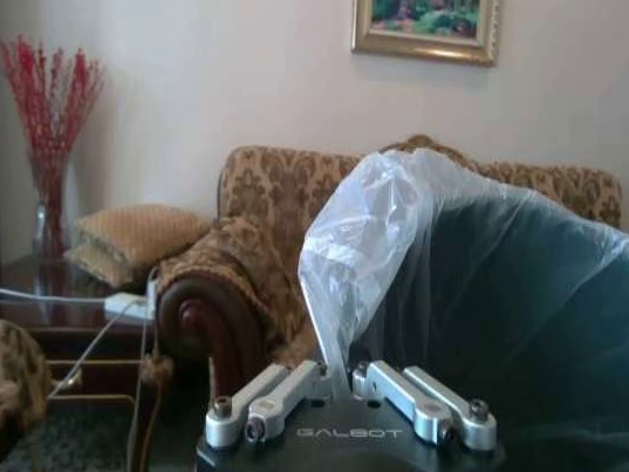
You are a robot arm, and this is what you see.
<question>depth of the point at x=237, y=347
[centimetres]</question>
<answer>120.1</answer>
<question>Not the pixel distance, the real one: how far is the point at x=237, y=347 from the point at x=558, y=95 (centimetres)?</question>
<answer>212.6</answer>
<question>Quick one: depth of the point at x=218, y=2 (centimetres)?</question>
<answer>193.3</answer>
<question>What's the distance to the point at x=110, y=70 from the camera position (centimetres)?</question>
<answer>191.4</answer>
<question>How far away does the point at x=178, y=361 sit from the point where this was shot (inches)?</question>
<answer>48.1</answer>
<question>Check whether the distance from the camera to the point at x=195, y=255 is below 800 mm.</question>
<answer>nope</answer>
